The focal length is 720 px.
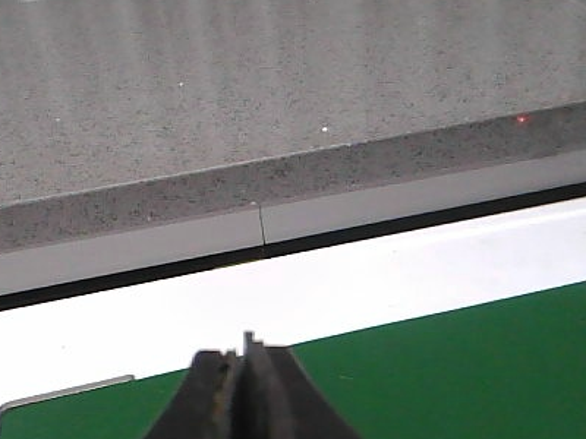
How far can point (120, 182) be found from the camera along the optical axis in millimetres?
547

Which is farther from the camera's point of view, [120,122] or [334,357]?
[120,122]

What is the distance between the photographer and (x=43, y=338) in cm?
54.5

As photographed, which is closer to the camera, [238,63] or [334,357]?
[334,357]

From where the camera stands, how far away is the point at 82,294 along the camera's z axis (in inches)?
23.36

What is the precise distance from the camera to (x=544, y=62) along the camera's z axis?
2.167 feet

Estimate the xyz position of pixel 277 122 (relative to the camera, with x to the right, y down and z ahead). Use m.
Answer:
(-0.013, -0.082, 0.610)

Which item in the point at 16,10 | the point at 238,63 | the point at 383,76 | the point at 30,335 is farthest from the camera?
the point at 16,10

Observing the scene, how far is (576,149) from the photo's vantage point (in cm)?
62.4

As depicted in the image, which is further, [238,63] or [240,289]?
[238,63]

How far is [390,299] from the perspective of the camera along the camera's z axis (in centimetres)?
55.0

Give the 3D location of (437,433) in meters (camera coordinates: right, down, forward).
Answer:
(0.070, 0.104, 0.355)

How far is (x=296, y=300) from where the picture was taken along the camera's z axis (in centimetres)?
55.8

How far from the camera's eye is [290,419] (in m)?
0.09

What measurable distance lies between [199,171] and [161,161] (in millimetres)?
38

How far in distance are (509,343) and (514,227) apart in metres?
0.23

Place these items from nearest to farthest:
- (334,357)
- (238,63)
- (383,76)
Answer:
1. (334,357)
2. (383,76)
3. (238,63)

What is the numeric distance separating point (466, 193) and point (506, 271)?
0.09 m

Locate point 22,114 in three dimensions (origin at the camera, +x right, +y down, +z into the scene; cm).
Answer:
(-25.8, -10.0, 67.3)

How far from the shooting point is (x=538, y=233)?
1.991 feet

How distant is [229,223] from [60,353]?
16.8 cm

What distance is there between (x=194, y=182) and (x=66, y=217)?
10.3cm

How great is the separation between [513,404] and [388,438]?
0.07 meters
